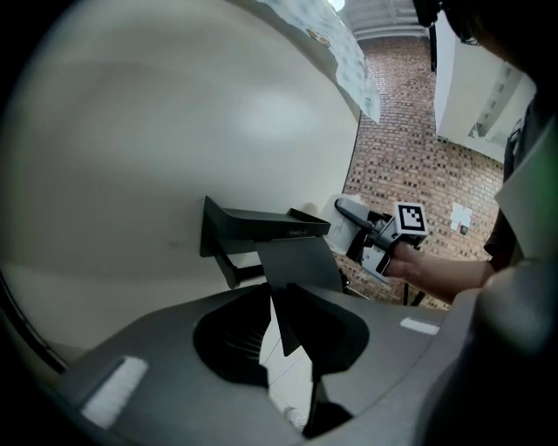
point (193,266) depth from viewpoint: 183 millimetres
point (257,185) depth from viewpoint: 216 millimetres
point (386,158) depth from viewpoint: 1701 millimetres
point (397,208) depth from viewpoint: 202 millimetres
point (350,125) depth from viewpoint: 343 millimetres
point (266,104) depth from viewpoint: 173 millimetres
